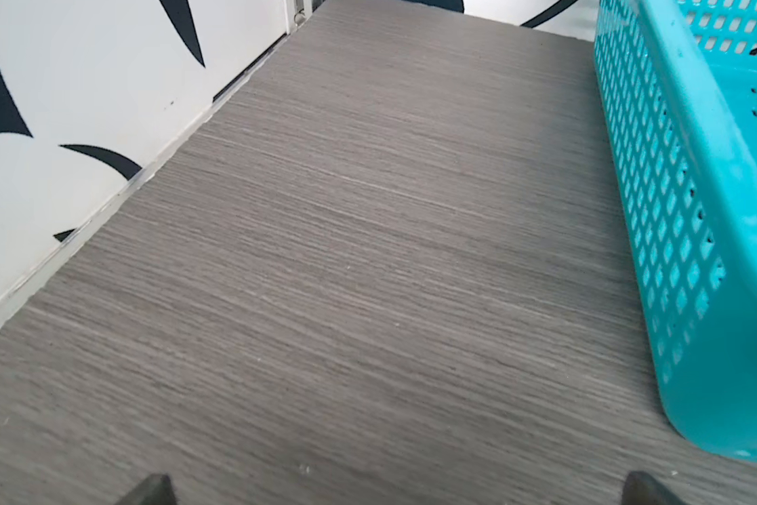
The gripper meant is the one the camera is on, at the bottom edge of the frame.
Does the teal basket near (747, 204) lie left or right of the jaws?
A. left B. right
B
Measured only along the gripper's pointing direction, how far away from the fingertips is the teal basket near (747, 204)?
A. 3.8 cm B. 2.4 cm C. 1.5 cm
A
